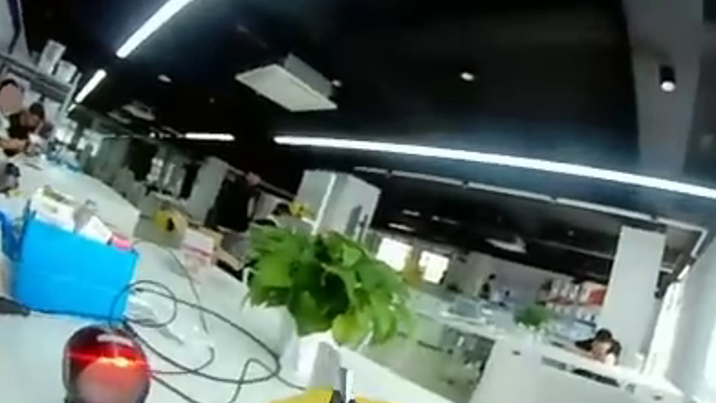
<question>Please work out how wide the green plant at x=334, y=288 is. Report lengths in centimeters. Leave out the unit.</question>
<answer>19</answer>
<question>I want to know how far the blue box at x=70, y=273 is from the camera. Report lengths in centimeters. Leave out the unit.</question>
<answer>51</answer>
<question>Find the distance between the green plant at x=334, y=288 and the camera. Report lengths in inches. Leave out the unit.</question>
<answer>29</answer>
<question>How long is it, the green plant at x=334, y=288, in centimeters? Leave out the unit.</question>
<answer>33</answer>
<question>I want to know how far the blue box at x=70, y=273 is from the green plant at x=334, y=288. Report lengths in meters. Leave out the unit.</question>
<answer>0.49</answer>
